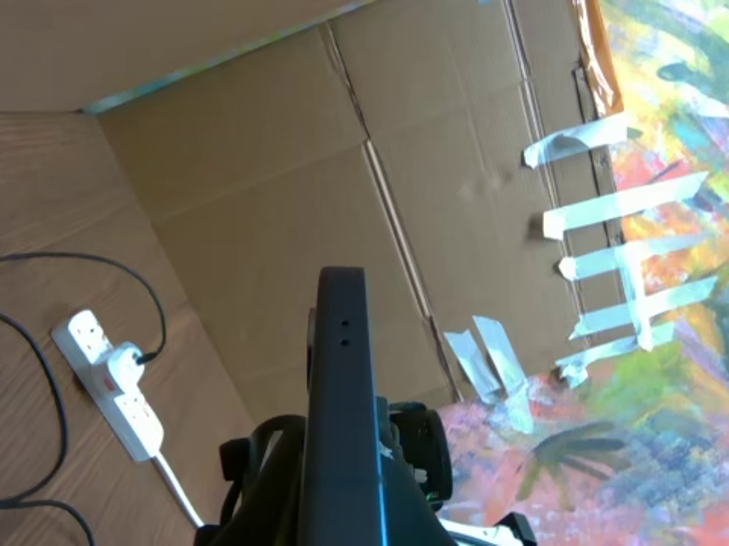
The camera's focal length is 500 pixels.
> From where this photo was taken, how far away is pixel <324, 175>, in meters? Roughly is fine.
I'd estimate 0.92 meters.
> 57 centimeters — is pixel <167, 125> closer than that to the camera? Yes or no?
no
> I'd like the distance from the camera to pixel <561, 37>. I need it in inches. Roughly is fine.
It's 34 inches away.
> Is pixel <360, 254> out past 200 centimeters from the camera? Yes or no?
no
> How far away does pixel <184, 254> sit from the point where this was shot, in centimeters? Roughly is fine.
I'd estimate 95 centimeters.
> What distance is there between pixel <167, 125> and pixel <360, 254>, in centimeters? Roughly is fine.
Roughly 43 centimeters in a straight line.
